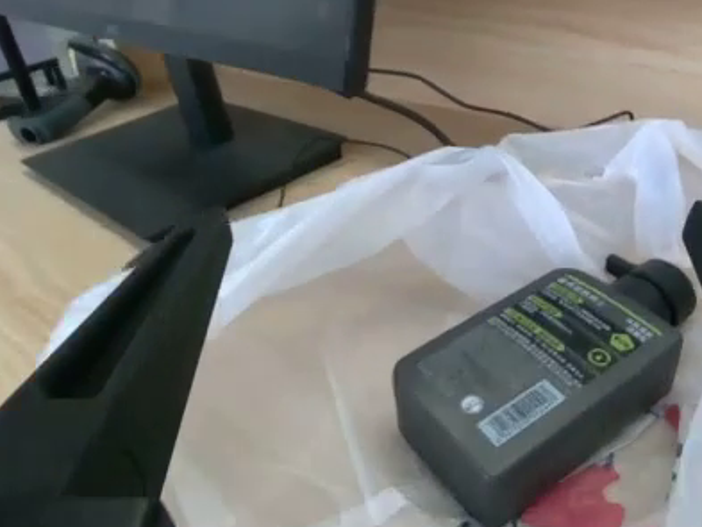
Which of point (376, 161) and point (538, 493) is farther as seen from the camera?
point (376, 161)

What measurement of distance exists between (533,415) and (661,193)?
0.11 metres

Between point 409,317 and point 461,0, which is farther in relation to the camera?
point 461,0

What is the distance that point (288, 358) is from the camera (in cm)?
26.4

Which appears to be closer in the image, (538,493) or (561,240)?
(538,493)

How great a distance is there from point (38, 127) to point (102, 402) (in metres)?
0.59

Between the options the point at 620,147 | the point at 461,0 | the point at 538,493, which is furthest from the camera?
the point at 461,0

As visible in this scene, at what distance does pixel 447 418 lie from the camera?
197mm

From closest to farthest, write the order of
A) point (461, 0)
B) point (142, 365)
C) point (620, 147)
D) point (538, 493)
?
point (142, 365), point (538, 493), point (620, 147), point (461, 0)

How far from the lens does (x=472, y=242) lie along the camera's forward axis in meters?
0.26

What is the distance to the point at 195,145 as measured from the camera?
0.52m

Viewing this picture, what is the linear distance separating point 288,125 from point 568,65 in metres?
0.25

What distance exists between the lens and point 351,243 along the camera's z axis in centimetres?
25.1

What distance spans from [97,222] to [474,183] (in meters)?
0.30

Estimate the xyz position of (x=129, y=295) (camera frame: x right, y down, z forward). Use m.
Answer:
(-0.035, 0.005, 0.097)

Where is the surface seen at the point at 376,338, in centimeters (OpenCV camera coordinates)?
(1.2, 3.5, 27.0)

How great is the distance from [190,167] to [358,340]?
0.27 meters

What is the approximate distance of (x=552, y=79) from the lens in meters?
0.46

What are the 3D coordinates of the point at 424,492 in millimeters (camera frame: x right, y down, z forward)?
(27, 84, 213)

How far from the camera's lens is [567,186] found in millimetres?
247

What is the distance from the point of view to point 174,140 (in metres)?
0.53

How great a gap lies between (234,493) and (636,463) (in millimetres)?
148

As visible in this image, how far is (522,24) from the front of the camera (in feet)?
1.47
